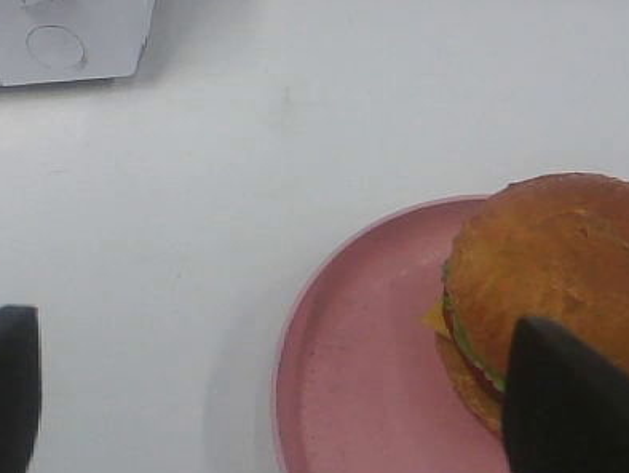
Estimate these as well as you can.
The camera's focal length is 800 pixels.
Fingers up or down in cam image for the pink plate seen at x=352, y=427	down
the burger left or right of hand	right
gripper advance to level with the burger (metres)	0.15
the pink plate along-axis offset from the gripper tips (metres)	0.19
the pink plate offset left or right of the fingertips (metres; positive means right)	0.04
